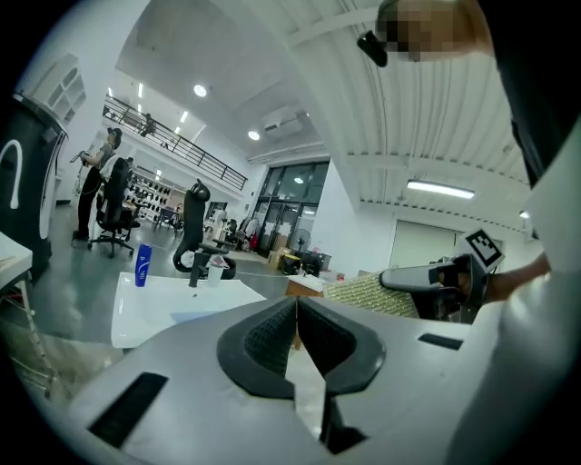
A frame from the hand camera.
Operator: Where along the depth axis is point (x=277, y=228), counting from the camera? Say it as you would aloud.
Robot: five hundred twenty-eight centimetres
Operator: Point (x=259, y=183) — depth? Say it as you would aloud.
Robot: six hundred ten centimetres
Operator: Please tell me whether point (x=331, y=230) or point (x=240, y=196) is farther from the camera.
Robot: point (x=240, y=196)
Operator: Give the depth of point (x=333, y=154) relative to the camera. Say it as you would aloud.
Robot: one hundred ninety-two centimetres
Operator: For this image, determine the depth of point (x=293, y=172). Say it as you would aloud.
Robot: five hundred sixty-four centimetres
